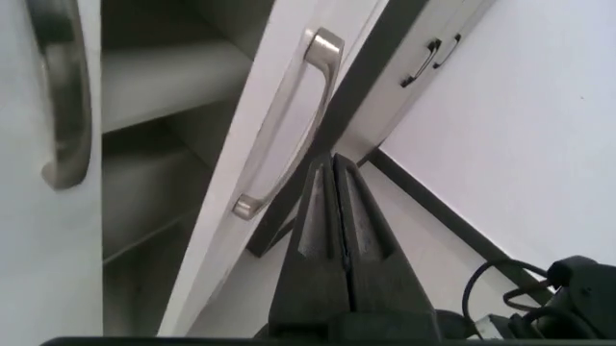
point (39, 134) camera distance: 5 inches
